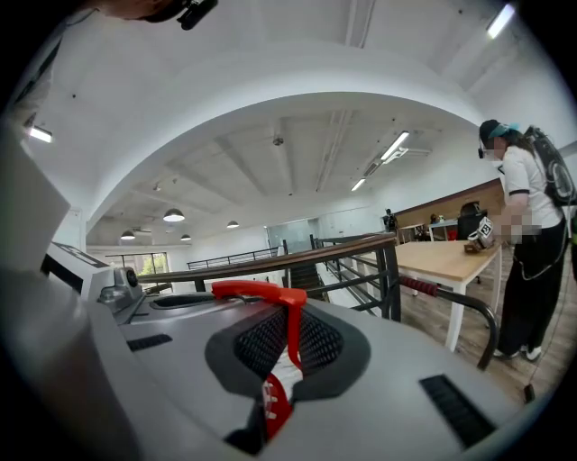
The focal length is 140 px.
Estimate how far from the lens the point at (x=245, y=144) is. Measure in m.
2.917 m

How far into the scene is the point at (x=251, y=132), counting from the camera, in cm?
260.0 cm

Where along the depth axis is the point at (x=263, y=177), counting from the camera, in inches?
186.2 in

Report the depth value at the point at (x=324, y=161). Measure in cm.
403.0 cm

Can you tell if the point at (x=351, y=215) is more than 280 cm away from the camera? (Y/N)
Y

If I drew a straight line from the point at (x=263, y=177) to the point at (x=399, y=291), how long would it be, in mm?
4979 mm

